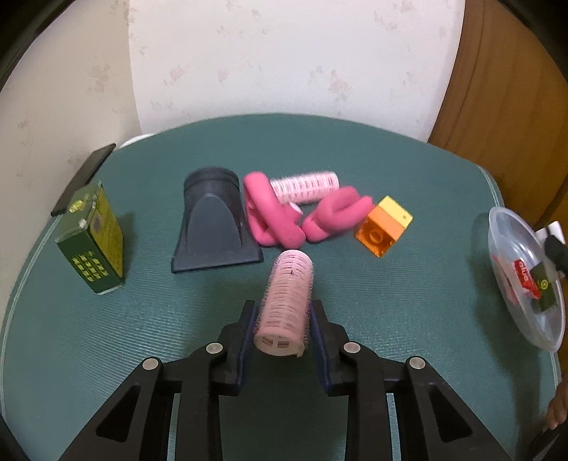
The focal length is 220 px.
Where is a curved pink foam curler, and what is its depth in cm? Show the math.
Location: (340, 210)
Edge pixels: (328, 195), (345, 230)
Apparent size = √((345 - 328)² + (230 - 195)²) = 39 px
Actual size ≈ 2.9 cm
Depth = focal length · actual size / apparent size = 220 · 2.9 / 39 = 16.4 cm
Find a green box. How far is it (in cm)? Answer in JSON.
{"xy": [99, 250], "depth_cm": 11.3}
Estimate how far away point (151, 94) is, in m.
0.38
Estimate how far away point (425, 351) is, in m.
0.13
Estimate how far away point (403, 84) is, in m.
0.38
